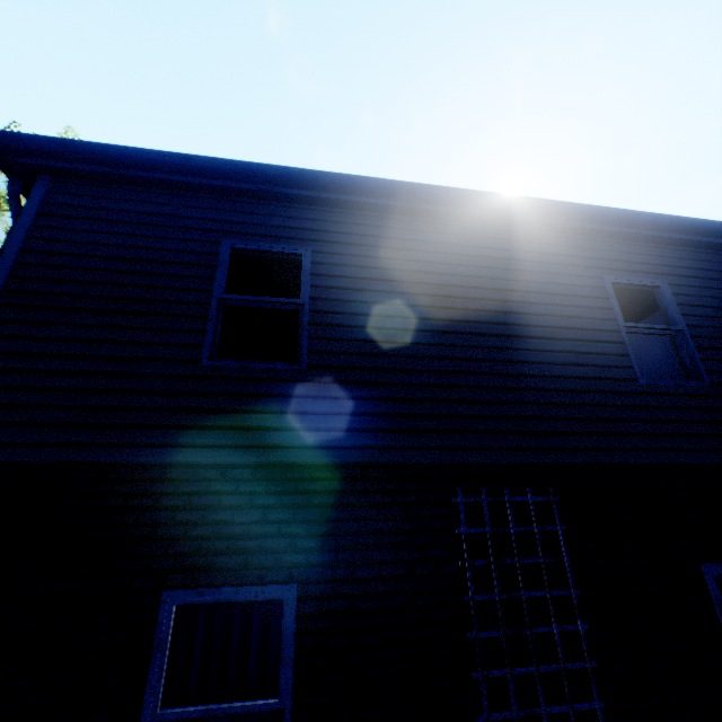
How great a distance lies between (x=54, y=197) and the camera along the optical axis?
4086mm

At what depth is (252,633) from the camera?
3096mm

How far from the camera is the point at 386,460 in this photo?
352 centimetres

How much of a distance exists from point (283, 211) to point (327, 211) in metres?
0.56

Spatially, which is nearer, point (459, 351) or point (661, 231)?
point (459, 351)

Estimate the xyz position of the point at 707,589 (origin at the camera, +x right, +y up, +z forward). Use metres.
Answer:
(3.39, -2.23, 3.52)

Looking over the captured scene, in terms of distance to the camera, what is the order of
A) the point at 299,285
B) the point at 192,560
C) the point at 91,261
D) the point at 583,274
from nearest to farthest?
the point at 192,560, the point at 91,261, the point at 583,274, the point at 299,285

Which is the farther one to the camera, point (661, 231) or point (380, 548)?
point (661, 231)

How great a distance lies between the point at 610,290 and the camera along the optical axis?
193 inches

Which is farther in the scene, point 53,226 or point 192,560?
point 53,226

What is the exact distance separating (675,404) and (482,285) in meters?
2.69

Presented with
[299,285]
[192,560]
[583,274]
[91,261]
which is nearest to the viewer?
[192,560]

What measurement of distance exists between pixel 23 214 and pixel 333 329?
359 centimetres

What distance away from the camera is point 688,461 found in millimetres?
4051

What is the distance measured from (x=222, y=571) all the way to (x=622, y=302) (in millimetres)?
7813

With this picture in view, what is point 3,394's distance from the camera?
126 inches

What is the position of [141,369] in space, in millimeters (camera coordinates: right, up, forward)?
(-2119, -82, 3486)

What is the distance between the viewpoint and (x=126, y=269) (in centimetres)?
388

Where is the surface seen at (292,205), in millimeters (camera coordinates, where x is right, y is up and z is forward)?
(-871, 1979, 4605)

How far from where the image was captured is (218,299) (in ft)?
12.9

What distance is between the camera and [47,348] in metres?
3.43

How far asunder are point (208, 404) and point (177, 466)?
601 millimetres

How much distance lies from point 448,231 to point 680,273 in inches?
140
